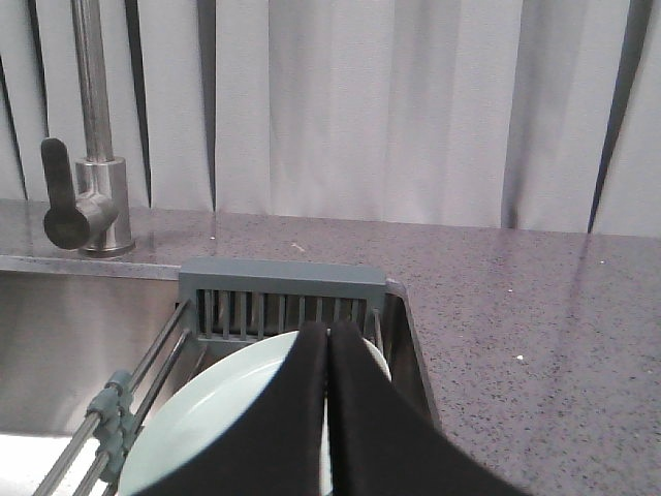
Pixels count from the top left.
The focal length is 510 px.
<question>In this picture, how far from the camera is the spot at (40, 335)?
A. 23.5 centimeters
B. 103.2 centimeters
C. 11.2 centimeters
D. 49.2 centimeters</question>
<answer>D.</answer>
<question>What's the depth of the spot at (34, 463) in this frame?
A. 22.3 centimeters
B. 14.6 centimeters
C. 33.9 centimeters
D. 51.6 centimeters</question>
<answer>D.</answer>
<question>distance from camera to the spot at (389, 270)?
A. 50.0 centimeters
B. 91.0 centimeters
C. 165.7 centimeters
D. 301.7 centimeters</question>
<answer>A.</answer>
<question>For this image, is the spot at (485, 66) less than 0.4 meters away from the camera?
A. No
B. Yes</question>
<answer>A.</answer>
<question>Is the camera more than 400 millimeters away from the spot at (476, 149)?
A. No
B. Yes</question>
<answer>B.</answer>
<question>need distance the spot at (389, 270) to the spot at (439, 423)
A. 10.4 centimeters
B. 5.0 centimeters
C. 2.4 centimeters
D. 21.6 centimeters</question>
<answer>D.</answer>
